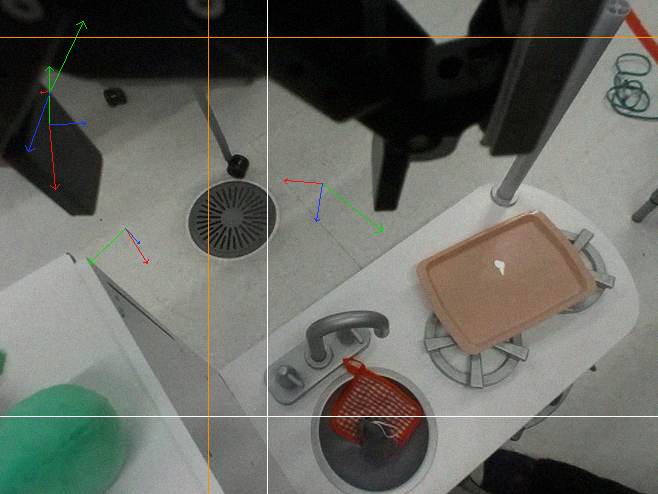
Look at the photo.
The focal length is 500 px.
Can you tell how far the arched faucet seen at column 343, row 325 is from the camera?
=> roughly 0.543 meters
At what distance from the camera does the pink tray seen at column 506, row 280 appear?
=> roughly 0.713 meters
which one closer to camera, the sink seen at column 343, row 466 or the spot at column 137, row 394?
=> the spot at column 137, row 394
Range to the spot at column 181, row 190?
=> roughly 1.336 meters
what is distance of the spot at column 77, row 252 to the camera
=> roughly 1.273 meters
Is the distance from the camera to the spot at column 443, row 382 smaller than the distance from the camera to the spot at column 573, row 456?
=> yes
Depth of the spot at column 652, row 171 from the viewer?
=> roughly 1.359 meters
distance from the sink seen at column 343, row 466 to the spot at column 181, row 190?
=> roughly 0.907 meters
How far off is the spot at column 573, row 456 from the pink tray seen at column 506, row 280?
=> roughly 0.590 meters
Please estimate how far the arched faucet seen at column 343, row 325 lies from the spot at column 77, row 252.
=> roughly 0.984 meters
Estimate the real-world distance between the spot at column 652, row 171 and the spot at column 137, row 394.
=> roughly 1.473 meters
